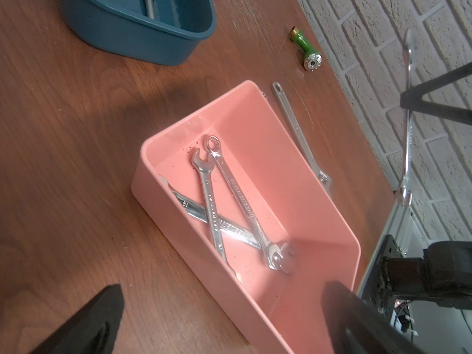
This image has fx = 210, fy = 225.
For the tool tip to get to the shallow pink tray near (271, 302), move it 5 cm to the right, 17 cm down and 10 cm forward.
The open-end wrench near (285, 109) lies roughly 35 cm from the fingertips.
